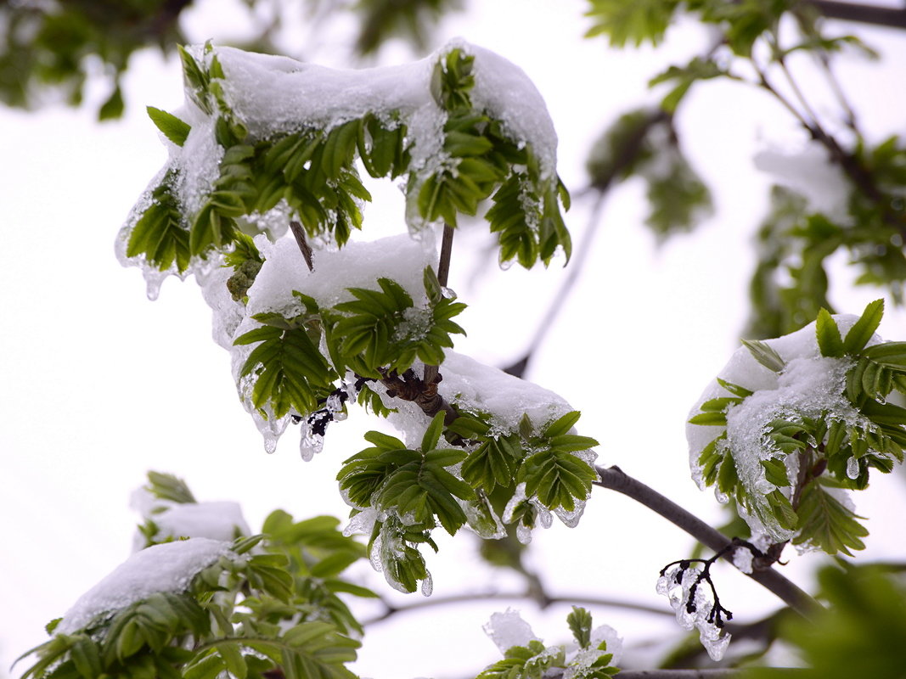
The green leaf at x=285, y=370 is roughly 42 mm across.
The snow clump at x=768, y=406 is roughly 76 mm across.
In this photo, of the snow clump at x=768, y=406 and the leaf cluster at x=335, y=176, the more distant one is the snow clump.
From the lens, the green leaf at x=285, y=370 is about 463 mm away.
